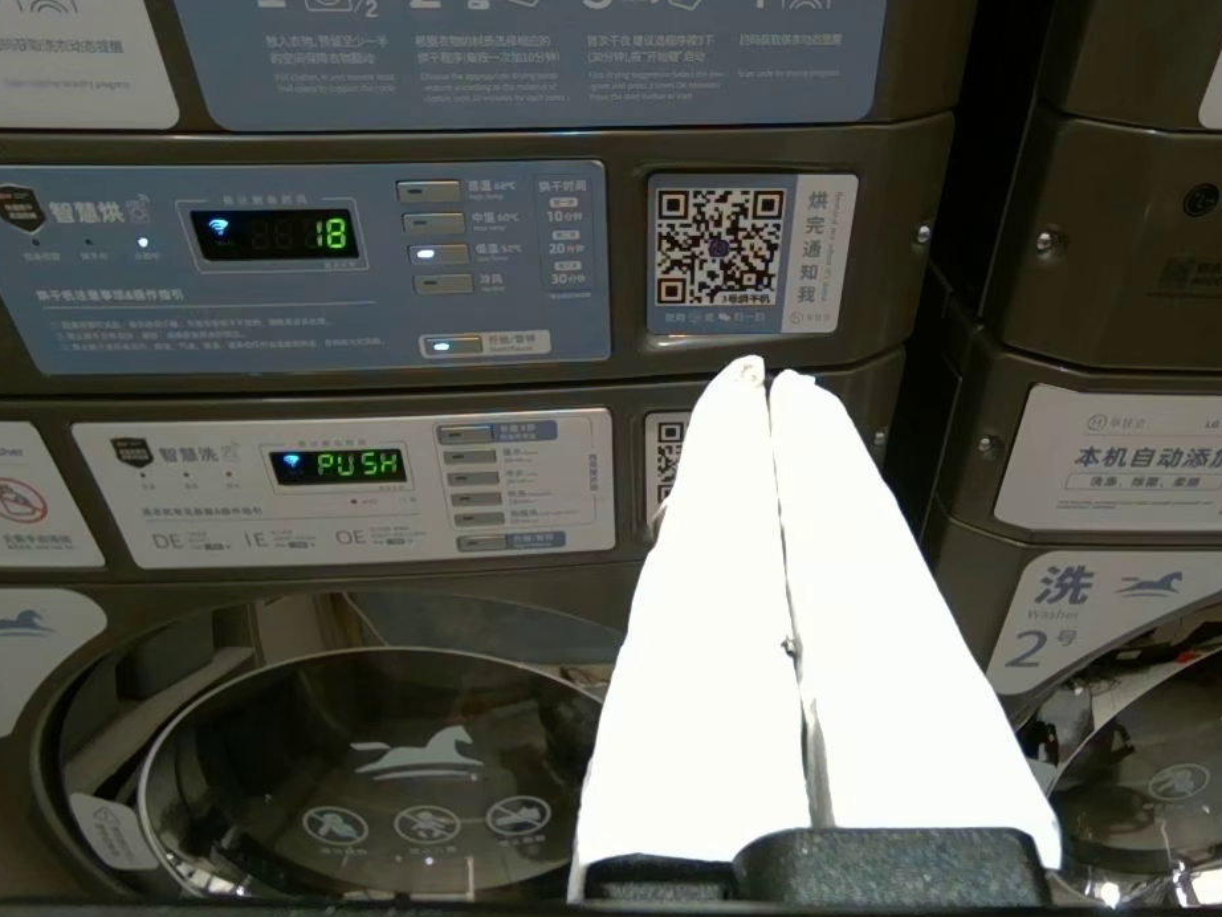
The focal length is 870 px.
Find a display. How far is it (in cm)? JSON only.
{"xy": [241, 235], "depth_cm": 38.2}
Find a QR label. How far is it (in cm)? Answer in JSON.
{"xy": [719, 231], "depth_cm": 41.3}
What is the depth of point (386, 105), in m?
0.356
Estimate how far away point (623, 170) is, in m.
0.388
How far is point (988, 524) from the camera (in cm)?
55.7
